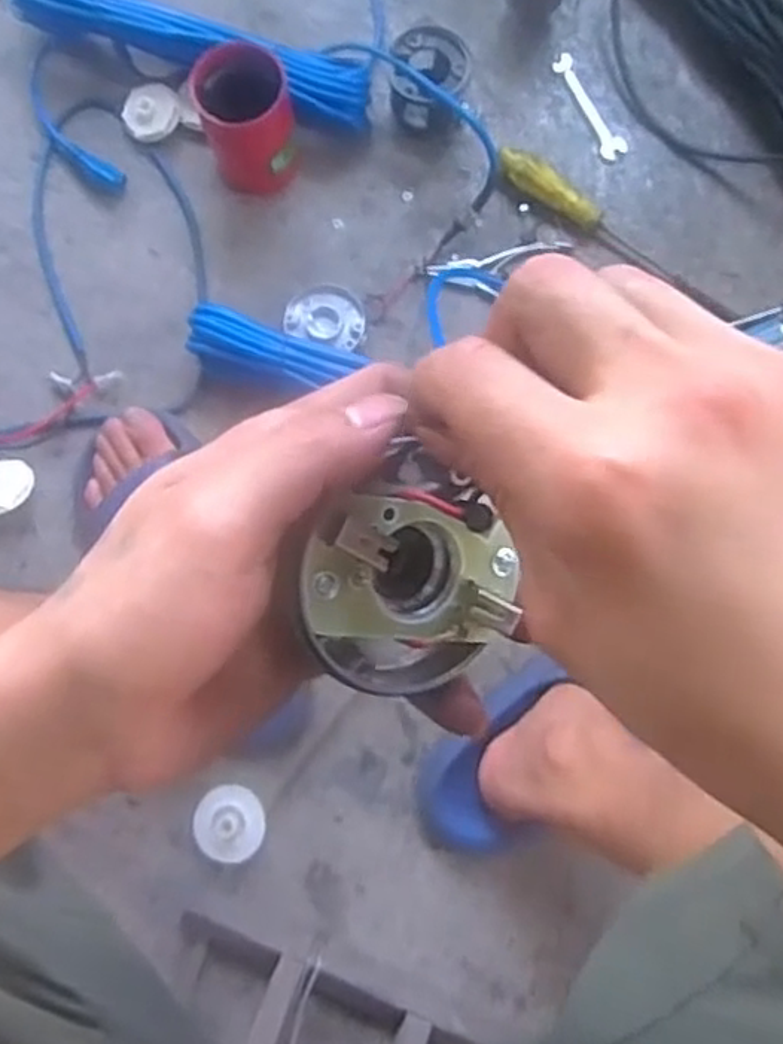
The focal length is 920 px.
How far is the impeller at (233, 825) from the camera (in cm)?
71.8
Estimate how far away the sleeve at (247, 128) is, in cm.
79.9
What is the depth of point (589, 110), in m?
0.863
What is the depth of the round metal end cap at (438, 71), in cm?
83.7
